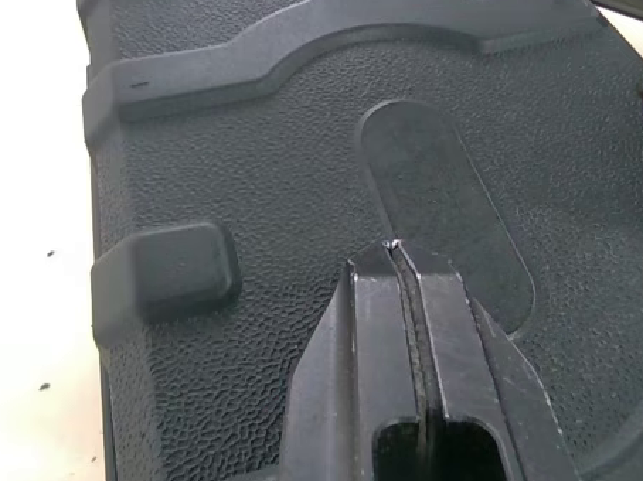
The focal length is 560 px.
Looking through the camera, the textured lid @ (319, 103) is about 120 millimeters away.
The distance between the lens and point (258, 239) is 105 millimeters.
From the lens, point (407, 368) is about 63 millimeters away.
The estimated depth of point (242, 362) from the camera is 92 millimeters.
Comparing point (367, 317) and point (302, 33), the more distant object is point (302, 33).
The depth of point (356, 174) is 111 millimeters.
